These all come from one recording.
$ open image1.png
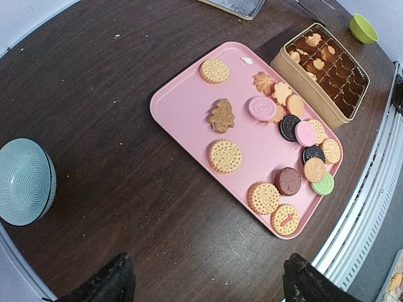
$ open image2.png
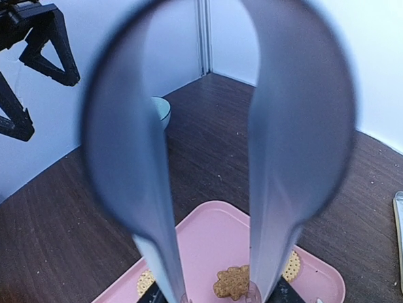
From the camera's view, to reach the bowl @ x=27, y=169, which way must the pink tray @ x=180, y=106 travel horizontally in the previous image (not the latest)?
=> left
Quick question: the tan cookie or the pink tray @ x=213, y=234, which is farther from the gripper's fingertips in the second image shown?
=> the pink tray
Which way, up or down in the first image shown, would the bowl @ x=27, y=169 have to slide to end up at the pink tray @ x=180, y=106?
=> up
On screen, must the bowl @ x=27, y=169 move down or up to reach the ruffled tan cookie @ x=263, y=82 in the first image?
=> up
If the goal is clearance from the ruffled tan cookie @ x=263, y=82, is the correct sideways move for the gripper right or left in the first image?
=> left
